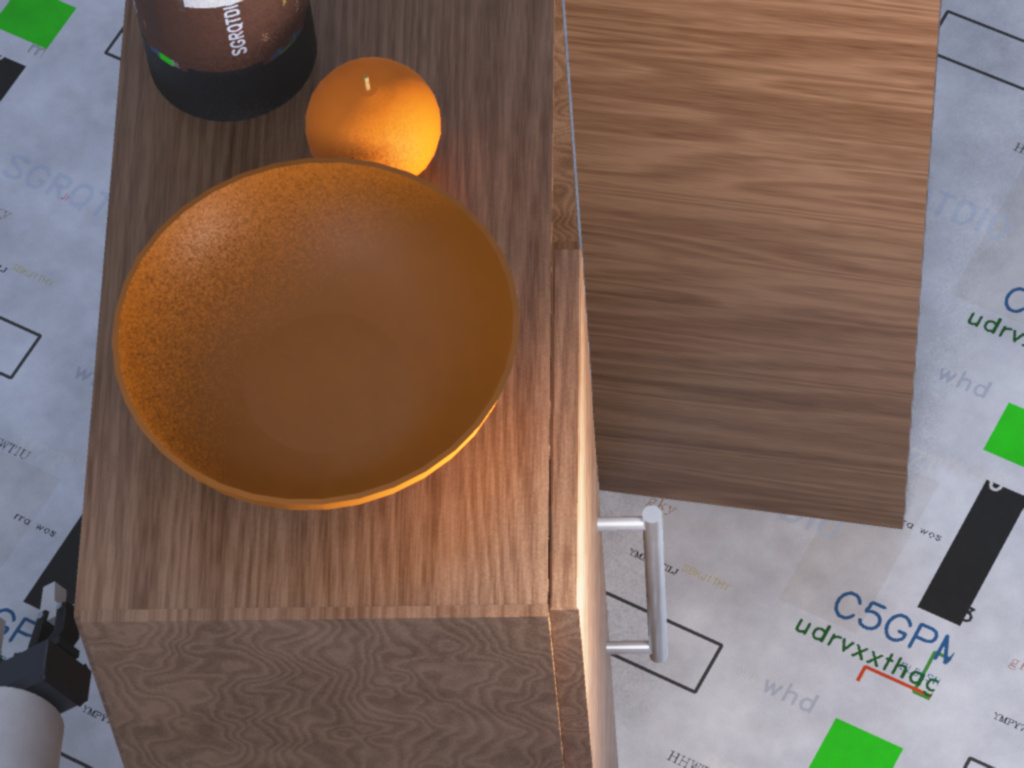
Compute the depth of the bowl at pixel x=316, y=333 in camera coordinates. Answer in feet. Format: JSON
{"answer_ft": 6.1}
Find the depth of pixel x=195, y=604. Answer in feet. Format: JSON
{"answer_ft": 5.9}
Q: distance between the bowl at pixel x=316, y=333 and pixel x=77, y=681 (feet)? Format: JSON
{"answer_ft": 1.3}
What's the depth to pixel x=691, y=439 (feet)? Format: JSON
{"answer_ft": 8.0}
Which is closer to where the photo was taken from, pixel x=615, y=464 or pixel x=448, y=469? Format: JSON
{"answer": "pixel x=448, y=469"}
